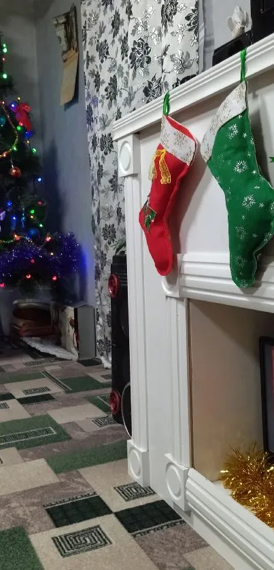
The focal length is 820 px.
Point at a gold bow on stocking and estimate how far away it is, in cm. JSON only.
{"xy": [161, 166], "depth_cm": 184.4}
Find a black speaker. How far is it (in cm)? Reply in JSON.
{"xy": [120, 344], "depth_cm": 254.0}
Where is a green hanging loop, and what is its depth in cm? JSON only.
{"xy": [243, 64], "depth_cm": 158.9}
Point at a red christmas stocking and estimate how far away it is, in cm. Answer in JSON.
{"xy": [166, 189], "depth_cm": 185.0}
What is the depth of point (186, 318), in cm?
188.1
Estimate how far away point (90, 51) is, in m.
3.41
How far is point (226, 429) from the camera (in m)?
1.92
